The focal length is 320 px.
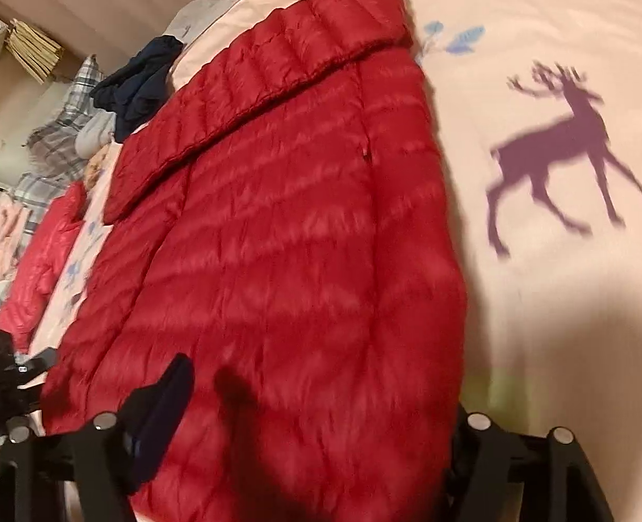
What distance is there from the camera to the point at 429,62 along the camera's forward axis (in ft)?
0.617

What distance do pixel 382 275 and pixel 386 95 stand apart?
11.0 cm

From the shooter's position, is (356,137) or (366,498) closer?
(366,498)

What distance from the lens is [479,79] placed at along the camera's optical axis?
0.156m

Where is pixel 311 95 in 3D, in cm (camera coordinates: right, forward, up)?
(-0.4, 20.0, 11.4)

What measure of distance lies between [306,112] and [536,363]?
18.7cm

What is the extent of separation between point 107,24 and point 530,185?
6.071ft

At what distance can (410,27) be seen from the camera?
22.6cm

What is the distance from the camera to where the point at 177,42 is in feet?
2.210

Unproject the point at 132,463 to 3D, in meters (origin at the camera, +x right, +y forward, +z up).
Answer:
(-0.043, 0.055, -0.048)

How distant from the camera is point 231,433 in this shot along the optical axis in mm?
105

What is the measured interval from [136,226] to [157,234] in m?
0.073

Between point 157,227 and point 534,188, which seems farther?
point 157,227

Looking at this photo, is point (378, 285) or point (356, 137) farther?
point (356, 137)

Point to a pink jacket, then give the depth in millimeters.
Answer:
(43, 265), 584 millimeters

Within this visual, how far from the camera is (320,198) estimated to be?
0.151 m

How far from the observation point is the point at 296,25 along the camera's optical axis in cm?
22.8

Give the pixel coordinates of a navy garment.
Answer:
(143, 80)

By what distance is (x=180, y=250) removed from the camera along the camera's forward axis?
0.639ft
